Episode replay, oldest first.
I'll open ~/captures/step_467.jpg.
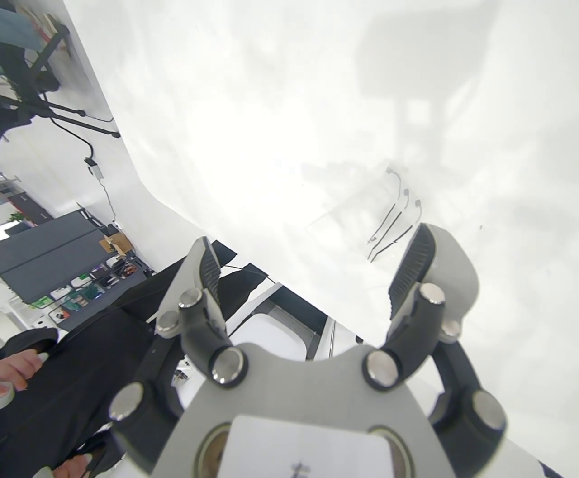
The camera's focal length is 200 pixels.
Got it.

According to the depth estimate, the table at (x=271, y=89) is 7.2 inches from the camera.
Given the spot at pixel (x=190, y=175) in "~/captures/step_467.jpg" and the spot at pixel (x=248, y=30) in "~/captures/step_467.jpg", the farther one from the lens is the spot at pixel (x=190, y=175) in "~/captures/step_467.jpg".
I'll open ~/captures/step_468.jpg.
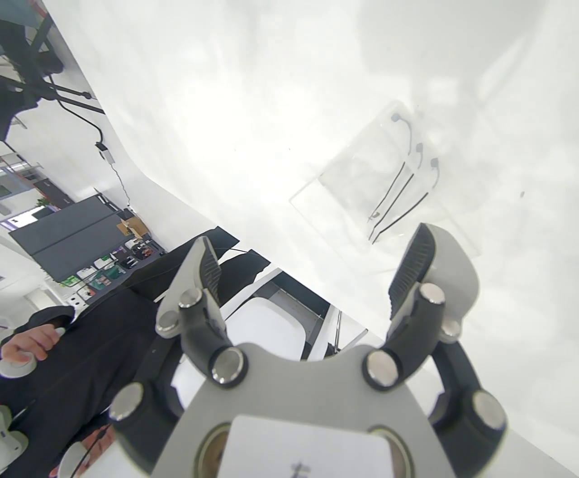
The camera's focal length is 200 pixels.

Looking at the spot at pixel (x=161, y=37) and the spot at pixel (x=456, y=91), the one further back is the spot at pixel (x=161, y=37).
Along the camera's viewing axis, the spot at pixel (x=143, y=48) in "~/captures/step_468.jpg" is 8.2 inches out.
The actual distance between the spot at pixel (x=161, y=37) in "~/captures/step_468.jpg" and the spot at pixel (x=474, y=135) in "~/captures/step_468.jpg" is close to 10.6 inches.
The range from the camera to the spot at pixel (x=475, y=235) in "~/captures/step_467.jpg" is 6.5 inches.
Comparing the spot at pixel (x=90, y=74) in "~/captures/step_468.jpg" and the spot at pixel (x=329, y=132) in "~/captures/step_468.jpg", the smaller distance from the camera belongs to the spot at pixel (x=329, y=132) in "~/captures/step_468.jpg".
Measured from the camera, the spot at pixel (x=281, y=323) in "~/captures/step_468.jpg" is 16.0 inches away.
